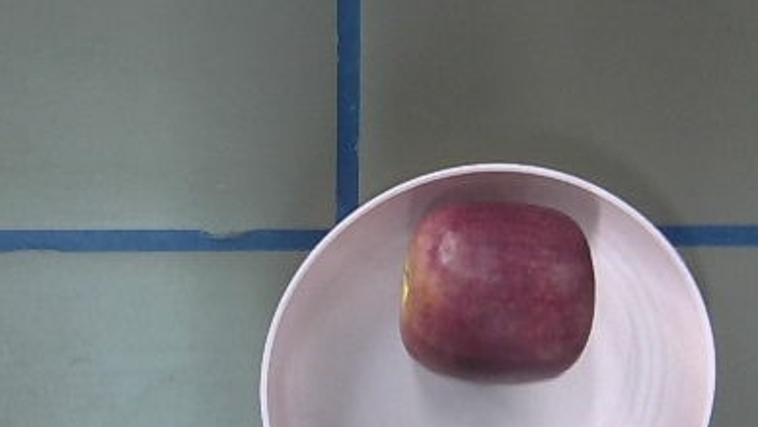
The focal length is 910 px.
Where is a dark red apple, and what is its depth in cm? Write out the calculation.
Position in the image: (497, 305)
Edge pixels: (404, 291), (593, 291)
Apparent span = 593 − 404 = 189 px
True span ≈ 7.0 cm
Distance = focal length × true span ÷ apparent span = 910 × 7.0 ÷ 189 = 33.7 cm
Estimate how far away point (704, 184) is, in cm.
41.0
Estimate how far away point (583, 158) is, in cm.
40.4
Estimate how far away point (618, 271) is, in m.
0.40
